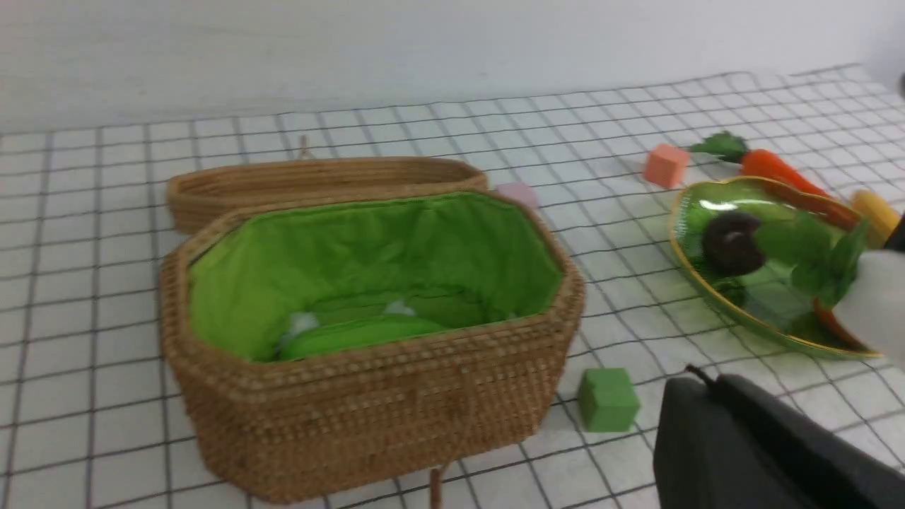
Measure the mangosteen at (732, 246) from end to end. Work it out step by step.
True size ≈ 6.2 cm
Edge pixels: (728, 212), (737, 276)
Size in pixels = √((737 - 728)² + (276 - 212)²) = 65 px
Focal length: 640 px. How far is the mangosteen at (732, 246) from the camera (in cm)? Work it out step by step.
Depth = focal length · true size / size in pixels = 640 · 6.2 / 65 = 61.0 cm
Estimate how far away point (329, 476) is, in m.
0.397
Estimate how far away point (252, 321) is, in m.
0.490
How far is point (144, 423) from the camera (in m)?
0.465
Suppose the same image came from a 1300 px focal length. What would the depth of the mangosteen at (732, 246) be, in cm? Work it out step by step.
Depth = focal length · true size / size in pixels = 1300 · 6.2 / 65 = 124.0 cm
